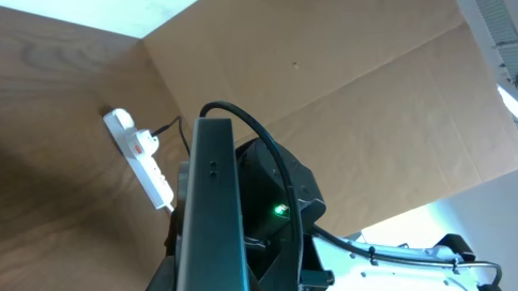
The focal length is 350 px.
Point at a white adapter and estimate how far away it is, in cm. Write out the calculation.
Pixel: (138, 144)
Opposite edges: (118, 109), (172, 198)
Size in the image = √((172 − 118)² + (198 − 109)²) = 104 px
Real size ≈ 20.1 cm
Depth = focal length × real size / size in the image = 350 × 20.1 / 104 = 67.6 cm
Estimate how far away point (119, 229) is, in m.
0.547
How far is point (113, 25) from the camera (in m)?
0.851
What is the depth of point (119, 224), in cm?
55.3
